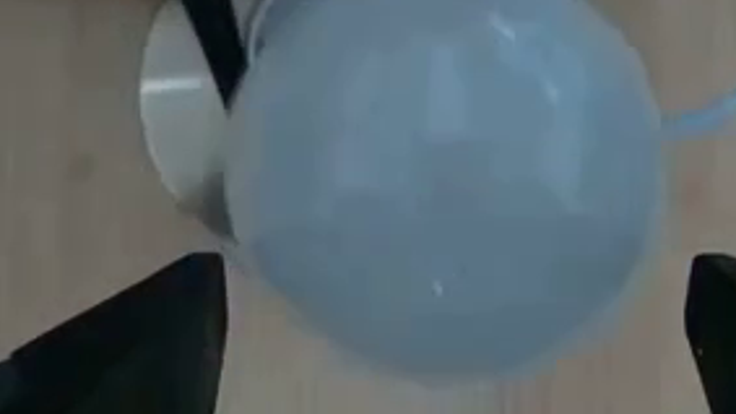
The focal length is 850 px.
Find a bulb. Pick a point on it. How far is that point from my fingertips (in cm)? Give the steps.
Where the fingertips would meet: pixel (458, 289), depth ≈ 10.9 cm
Bulb: pixel (446, 167), depth ≈ 10.5 cm
Ahead = object depth - fingertip depth = 10.5 - 10.9 = -0.4 cm
Right of the fingertips ≈ -0.2 cm
Down from the fingertips ≈ -1.6 cm
Straight-line distance = sqrt(ahead^2 + right^2 + down^2) = sqrt((-0.4)^2 + (-0.2)^2 + (-1.6)^2) = 1.7 cm
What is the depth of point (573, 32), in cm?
11.2
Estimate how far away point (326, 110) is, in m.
0.108
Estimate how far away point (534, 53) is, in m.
0.108
